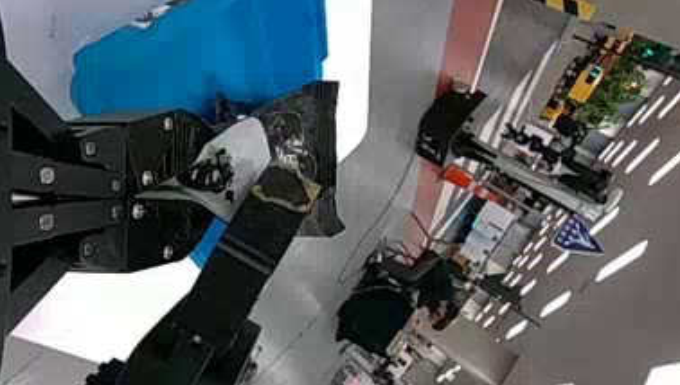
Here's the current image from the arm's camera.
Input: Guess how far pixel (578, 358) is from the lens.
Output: 4.60 m
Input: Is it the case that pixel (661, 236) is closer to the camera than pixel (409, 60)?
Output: no
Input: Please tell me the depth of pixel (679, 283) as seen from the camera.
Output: 3.83 m
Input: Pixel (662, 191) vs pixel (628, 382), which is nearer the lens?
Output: pixel (628, 382)
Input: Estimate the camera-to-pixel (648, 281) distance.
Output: 4.33 m
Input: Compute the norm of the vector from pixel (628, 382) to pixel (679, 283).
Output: 1.15 m
